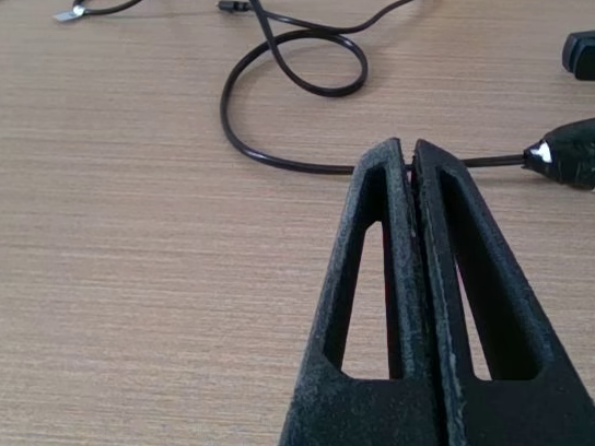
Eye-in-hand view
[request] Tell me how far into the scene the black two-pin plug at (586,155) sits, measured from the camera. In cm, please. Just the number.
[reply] 28.3
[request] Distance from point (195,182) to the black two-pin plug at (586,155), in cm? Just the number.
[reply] 16.6
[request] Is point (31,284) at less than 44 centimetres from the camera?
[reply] yes
